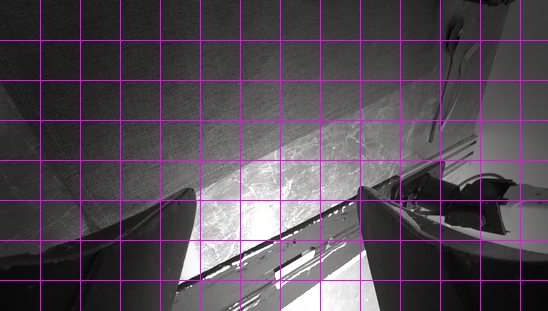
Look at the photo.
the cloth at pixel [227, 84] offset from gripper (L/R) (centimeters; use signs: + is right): -4
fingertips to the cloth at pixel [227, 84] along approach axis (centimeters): 11
